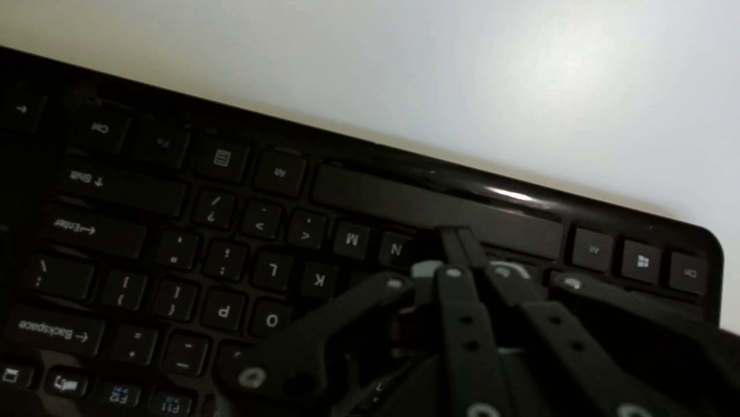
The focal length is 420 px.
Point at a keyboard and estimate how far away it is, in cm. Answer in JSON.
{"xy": [274, 219], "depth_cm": 17.1}
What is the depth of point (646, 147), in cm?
21.1
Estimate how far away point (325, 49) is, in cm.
19.7
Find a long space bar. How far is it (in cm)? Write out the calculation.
Pixel: (370, 193)
Endpoints: (316, 182), (561, 241)
Span in the image = √((561 - 316)² + (241 - 182)²) = 252 px
Real span ≈ 10.9 cm
Distance from the camera = focal length · real span / span in the image = 420 · 10.9 / 252 = 18.2 cm
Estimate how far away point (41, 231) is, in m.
0.159
